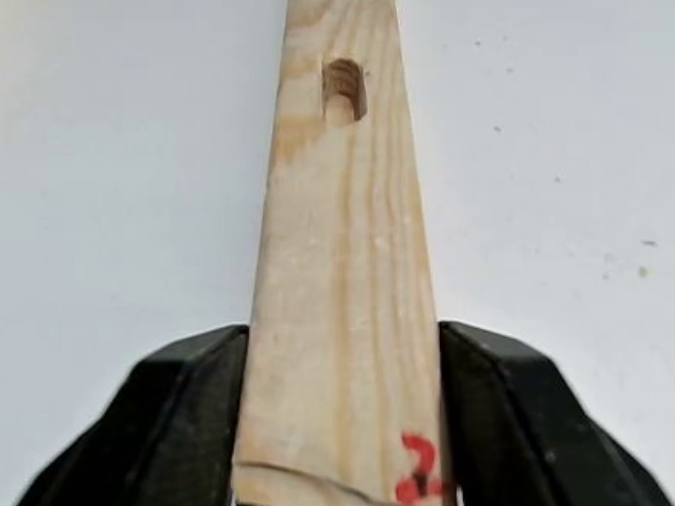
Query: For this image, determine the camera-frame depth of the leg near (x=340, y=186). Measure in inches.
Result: around 4 in
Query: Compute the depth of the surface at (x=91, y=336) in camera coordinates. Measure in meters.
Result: around 0.11 m
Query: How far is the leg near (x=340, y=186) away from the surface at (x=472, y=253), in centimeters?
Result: around 4 cm
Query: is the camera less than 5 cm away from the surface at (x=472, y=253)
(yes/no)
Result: no
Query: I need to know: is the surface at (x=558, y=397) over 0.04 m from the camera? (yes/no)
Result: yes
